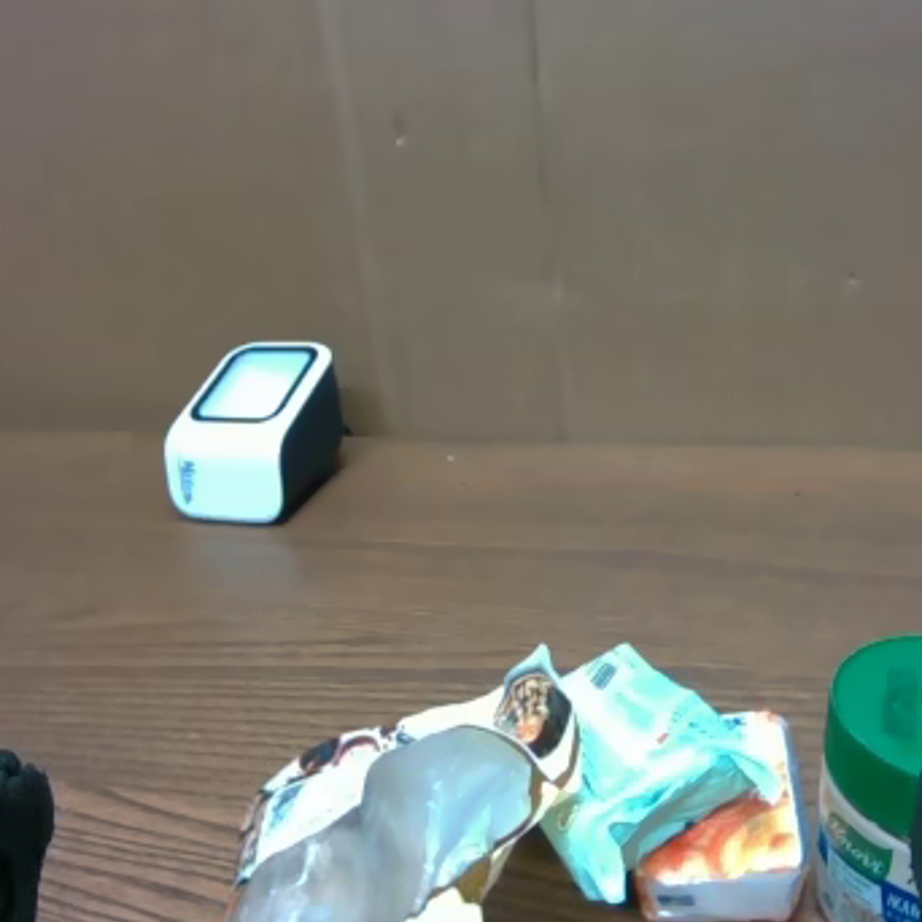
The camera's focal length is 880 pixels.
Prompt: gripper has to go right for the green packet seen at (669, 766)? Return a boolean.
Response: true

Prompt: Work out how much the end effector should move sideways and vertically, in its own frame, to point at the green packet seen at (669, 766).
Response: right 5.4 centimeters, then down 12.5 centimeters

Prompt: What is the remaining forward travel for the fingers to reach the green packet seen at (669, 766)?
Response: 14.2 centimeters

